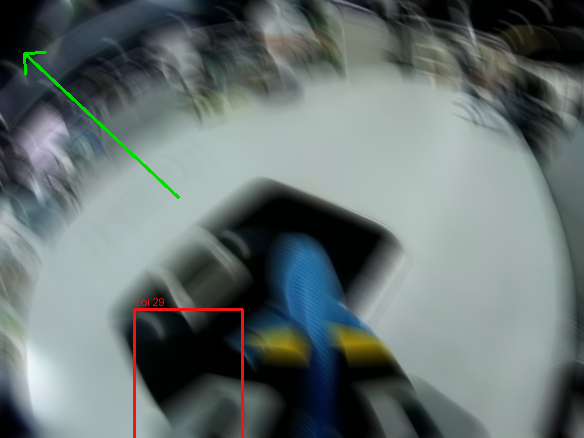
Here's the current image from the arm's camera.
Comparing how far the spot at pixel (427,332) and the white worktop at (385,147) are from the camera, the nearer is the spot at pixel (427,332).
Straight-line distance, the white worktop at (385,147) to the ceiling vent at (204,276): twenty-nine centimetres.
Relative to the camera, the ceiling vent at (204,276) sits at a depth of eighteen centimetres.
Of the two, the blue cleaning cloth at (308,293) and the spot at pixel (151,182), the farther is the spot at pixel (151,182).
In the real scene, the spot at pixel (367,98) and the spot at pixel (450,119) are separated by twenty-five centimetres, point to point.
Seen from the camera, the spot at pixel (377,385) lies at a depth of five centimetres.
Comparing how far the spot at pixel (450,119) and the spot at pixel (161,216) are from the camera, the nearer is the spot at pixel (161,216).
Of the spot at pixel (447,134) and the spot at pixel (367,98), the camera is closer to the spot at pixel (447,134).
